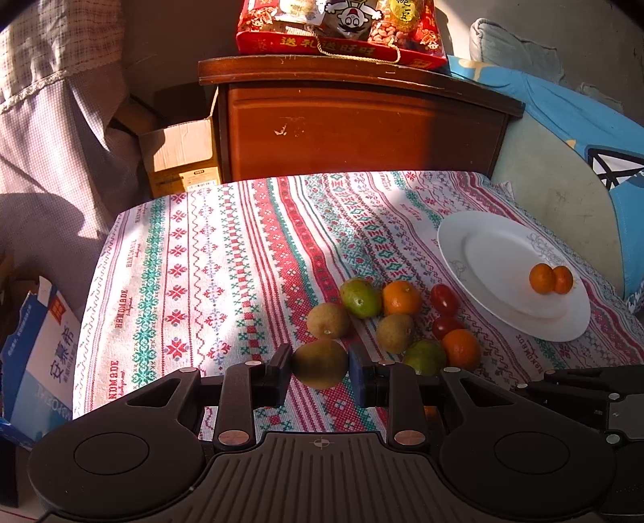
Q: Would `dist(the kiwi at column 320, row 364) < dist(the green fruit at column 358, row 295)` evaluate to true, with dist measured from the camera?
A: Yes
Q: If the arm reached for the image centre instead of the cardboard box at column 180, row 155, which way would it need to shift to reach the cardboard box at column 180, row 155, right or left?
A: Left
